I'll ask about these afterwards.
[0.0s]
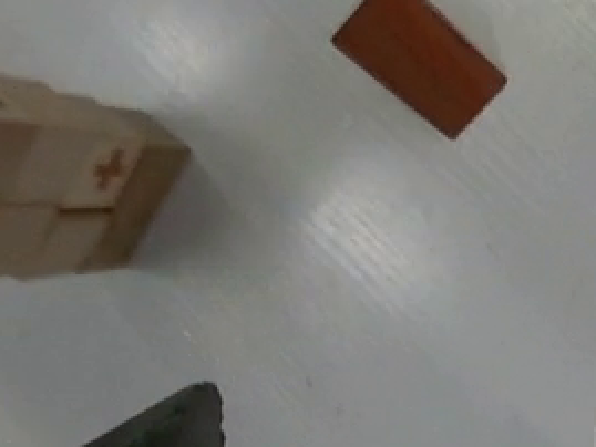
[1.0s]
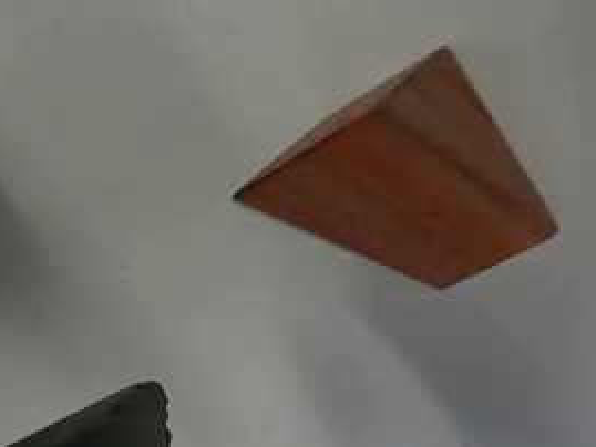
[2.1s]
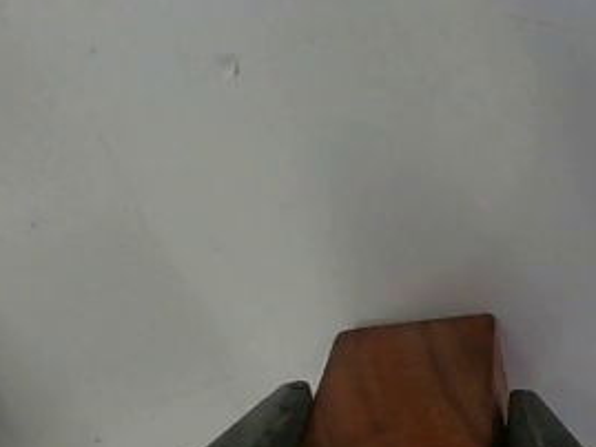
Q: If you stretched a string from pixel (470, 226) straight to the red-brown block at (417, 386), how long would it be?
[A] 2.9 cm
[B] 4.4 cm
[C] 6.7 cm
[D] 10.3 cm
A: A
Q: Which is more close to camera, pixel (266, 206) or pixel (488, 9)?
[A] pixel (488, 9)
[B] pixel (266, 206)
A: A
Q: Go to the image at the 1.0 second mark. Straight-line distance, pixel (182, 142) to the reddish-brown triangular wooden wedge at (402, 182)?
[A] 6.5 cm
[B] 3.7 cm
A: A
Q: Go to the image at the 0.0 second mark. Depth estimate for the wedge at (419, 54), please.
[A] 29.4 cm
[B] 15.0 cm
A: A
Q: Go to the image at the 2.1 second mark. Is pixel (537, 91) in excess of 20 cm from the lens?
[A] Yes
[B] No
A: B
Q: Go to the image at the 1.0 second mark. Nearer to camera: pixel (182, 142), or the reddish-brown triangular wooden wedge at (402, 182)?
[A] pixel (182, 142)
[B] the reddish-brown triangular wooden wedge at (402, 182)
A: B
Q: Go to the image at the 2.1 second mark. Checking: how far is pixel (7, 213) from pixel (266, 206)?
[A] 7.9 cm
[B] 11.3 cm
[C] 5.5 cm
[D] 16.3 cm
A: C
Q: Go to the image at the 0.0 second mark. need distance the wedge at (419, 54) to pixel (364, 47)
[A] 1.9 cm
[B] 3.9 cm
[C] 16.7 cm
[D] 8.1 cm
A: A
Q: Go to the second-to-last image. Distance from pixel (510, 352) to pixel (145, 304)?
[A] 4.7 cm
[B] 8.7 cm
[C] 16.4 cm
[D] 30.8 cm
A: B
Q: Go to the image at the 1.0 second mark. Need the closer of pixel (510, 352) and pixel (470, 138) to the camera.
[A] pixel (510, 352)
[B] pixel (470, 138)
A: B
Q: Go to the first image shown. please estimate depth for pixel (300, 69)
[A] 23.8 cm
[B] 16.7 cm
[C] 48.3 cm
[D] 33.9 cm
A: D
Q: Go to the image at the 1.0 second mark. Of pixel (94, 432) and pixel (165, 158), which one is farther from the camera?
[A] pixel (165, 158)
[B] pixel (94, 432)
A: A
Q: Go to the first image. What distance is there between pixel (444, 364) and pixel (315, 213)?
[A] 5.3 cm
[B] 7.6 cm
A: B
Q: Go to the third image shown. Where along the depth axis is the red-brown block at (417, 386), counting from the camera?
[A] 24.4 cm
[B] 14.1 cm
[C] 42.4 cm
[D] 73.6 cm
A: B
